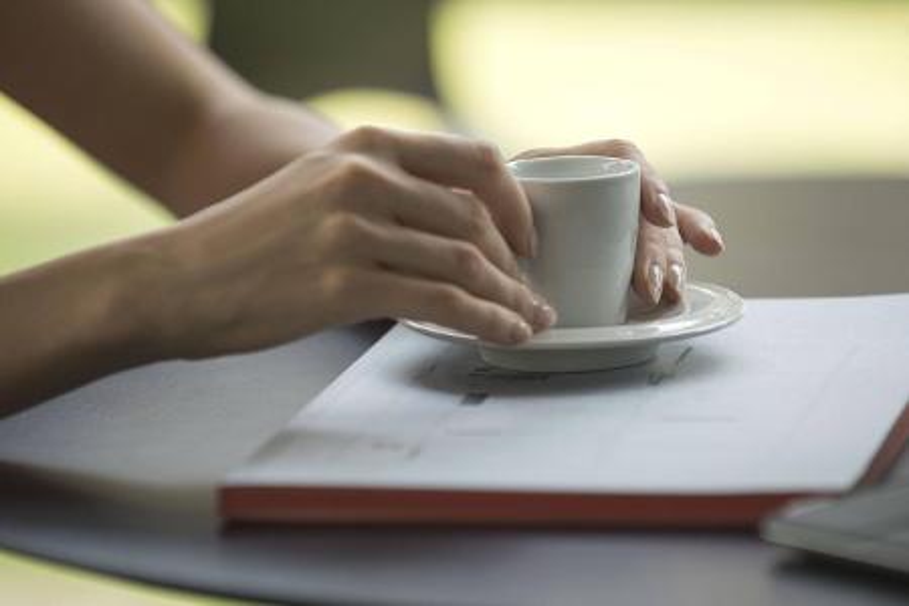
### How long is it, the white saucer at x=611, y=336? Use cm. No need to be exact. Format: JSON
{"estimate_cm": 12}

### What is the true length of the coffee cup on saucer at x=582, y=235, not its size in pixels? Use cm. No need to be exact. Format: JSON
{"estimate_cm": 6}

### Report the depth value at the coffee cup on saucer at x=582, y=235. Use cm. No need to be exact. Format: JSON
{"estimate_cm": 107}

